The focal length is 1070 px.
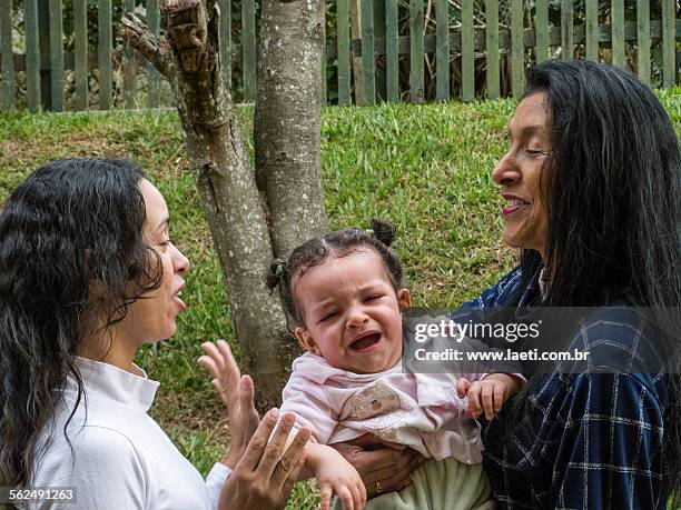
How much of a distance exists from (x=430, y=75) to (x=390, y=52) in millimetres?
1557

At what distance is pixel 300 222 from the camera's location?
521cm

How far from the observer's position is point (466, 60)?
9.16 metres

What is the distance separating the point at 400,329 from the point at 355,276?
0.59 feet

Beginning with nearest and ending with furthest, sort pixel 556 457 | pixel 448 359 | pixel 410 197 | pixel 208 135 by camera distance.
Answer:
pixel 556 457
pixel 448 359
pixel 208 135
pixel 410 197

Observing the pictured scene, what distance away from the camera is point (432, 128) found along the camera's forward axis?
7.76 m

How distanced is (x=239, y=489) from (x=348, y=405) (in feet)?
1.66

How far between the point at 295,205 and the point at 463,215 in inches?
67.6

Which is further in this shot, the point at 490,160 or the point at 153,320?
the point at 490,160

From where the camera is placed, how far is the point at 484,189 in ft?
22.3

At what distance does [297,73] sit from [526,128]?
277 cm

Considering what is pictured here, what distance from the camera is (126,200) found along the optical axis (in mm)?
2352

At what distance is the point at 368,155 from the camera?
24.5ft

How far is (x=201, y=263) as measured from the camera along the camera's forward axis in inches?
260

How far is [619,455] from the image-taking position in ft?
7.16

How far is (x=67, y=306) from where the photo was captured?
7.41 ft

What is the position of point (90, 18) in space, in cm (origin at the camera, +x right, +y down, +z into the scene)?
(-259, -246, 1115)

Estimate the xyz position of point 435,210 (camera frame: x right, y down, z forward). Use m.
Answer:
(0.59, -0.28, 6.68)

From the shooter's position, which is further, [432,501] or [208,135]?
[208,135]

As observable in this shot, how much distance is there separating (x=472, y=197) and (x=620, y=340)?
4494mm

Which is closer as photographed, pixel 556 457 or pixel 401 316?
pixel 556 457

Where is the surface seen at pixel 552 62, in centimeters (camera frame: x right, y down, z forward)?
(53, -48, 269)

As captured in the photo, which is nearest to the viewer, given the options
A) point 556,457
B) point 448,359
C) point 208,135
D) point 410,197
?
point 556,457
